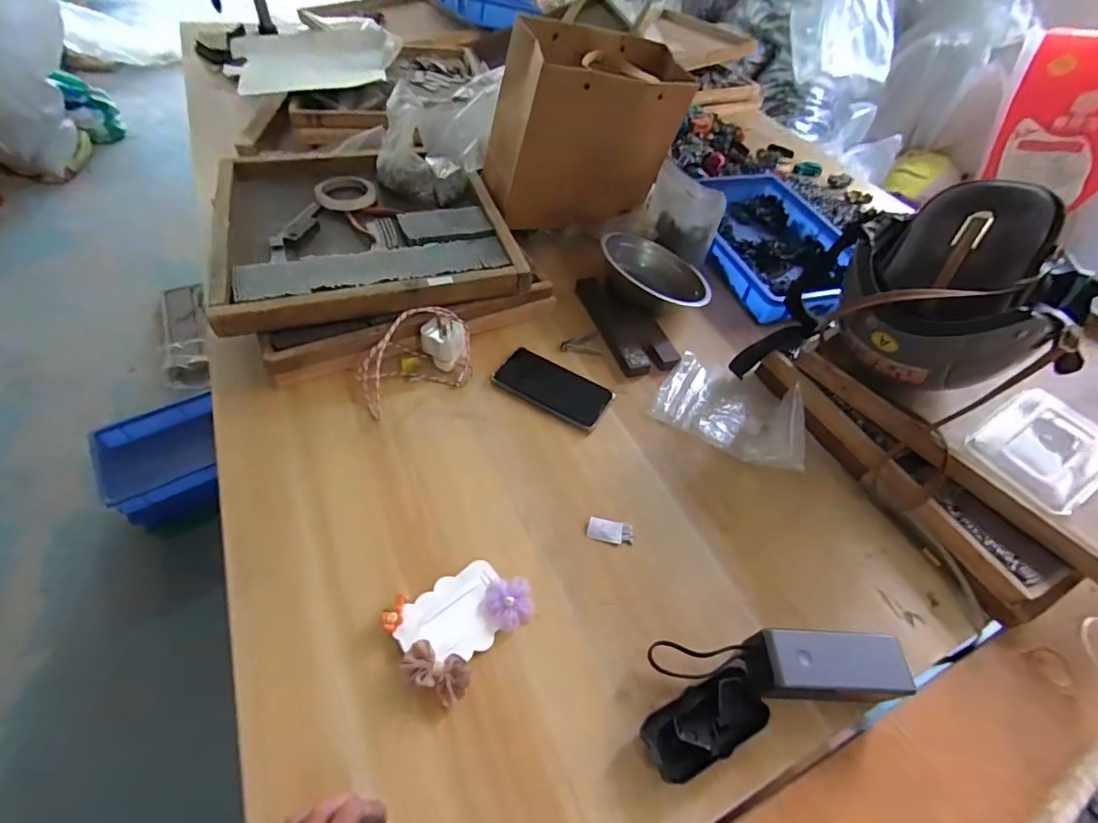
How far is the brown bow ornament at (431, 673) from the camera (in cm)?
42.5
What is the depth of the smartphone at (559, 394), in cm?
65.7
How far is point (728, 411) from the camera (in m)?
0.63
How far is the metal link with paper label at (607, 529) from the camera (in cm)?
53.7
